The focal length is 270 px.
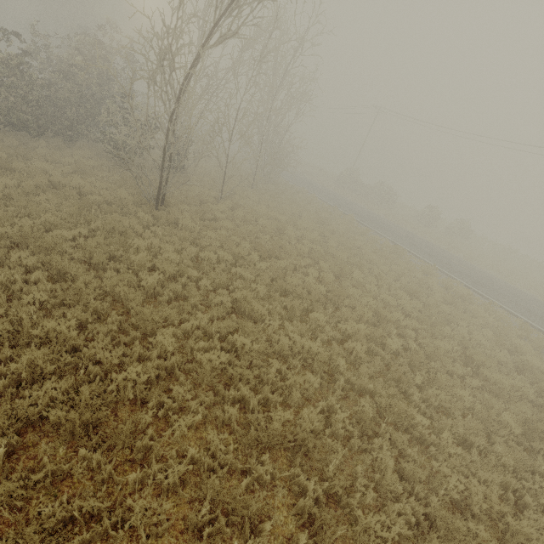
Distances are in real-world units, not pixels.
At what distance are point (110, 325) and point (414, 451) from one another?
6.91 meters

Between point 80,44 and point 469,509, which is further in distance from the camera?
point 80,44

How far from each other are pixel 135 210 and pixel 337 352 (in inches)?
399

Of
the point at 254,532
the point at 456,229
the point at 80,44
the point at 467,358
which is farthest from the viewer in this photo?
the point at 456,229

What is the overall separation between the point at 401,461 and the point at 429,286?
11.6 metres

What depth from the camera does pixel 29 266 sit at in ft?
22.7

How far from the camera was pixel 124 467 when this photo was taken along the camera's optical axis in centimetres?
403

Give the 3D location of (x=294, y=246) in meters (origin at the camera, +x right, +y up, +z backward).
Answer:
(1.11, 1.23, -13.39)

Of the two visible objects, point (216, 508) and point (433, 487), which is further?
point (433, 487)

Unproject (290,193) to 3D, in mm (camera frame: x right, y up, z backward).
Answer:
(1678, 7218, -24969)

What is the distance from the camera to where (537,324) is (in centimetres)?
1452

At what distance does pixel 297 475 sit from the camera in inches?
181

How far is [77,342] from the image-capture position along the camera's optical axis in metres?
5.20

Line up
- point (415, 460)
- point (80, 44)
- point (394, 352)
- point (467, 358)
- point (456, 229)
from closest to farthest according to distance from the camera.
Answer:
point (415, 460)
point (394, 352)
point (467, 358)
point (80, 44)
point (456, 229)

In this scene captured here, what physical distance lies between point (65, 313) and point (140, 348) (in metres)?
2.19

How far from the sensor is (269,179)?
28.5 m

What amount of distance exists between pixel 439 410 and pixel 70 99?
2280cm

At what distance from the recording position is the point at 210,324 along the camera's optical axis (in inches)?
267

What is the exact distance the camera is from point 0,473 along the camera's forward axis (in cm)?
357

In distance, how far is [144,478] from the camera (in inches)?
153

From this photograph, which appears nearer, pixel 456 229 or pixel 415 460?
pixel 415 460

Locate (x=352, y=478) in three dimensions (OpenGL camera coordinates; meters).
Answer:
(1.45, -3.73, -4.90)

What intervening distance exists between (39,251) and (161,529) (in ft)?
23.5
